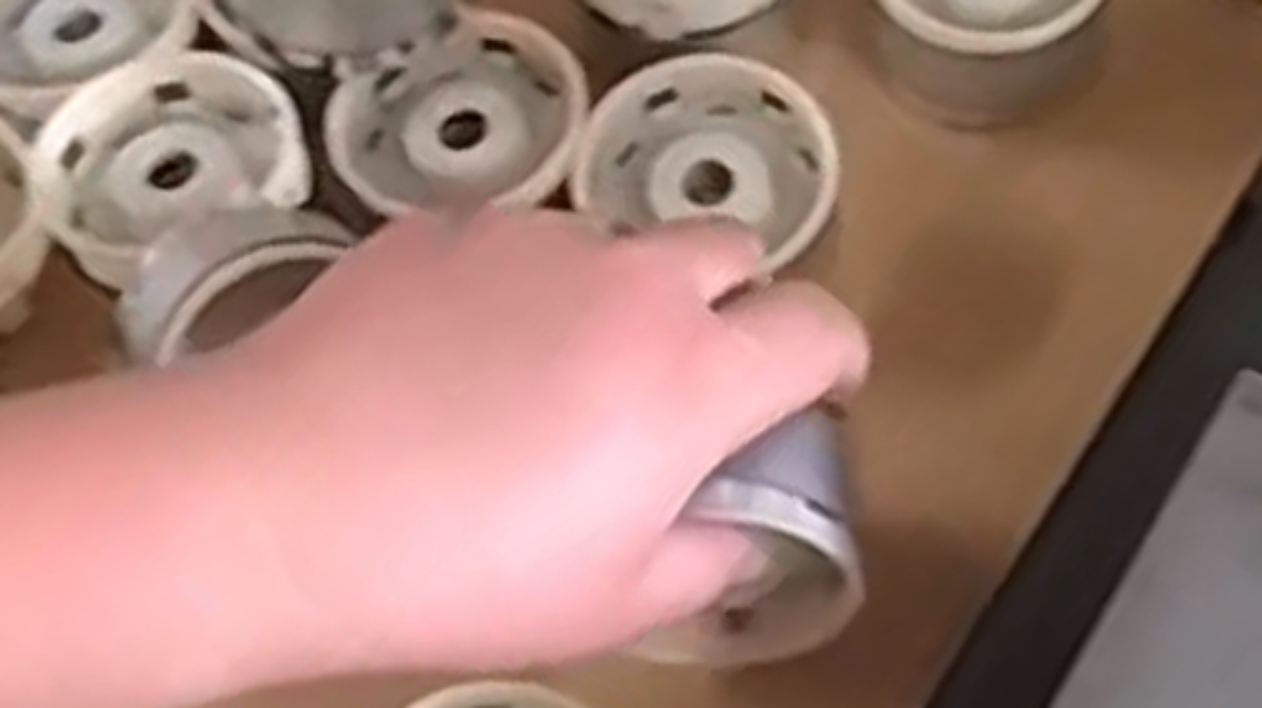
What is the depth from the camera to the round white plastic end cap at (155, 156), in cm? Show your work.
Edges: (43, 217), (293, 101)
Actual size parallel to the image plane ≈ 7.1 cm
Size in pixels = √((293 − 43)² + (217 − 101)²) = 276 px
Focal length ≈ 1860 px
Depth = focal length × actual size ÷ size in pixels = 1860 × 7.1 ÷ 276 = 47.8 cm
